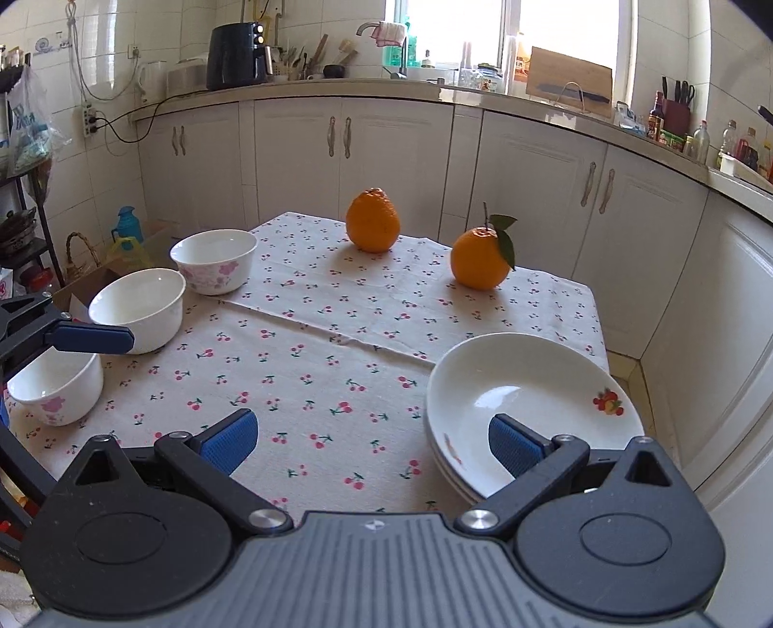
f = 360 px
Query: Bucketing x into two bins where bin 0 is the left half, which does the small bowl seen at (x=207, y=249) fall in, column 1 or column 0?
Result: Column 0.
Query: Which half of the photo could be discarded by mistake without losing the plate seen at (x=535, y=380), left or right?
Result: Left.
